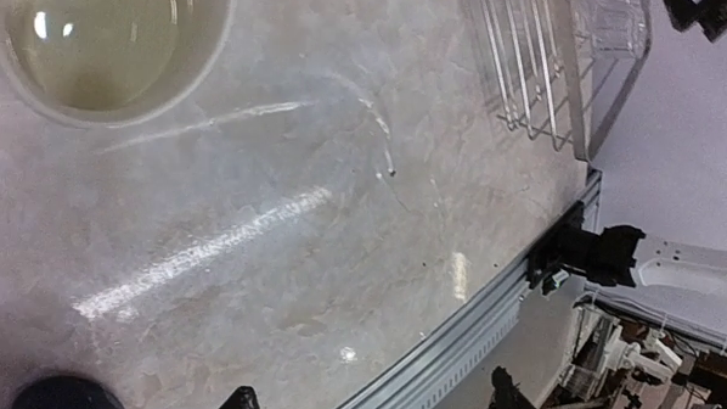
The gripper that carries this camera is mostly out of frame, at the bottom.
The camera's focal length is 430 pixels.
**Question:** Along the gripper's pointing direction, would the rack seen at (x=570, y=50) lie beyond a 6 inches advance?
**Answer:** yes

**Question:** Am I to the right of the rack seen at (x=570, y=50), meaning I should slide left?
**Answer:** no

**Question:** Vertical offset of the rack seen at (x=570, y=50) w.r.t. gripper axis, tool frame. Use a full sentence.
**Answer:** In the tool frame, the up-or-down offset from the tool line to the rack seen at (x=570, y=50) is 2.2 inches up.

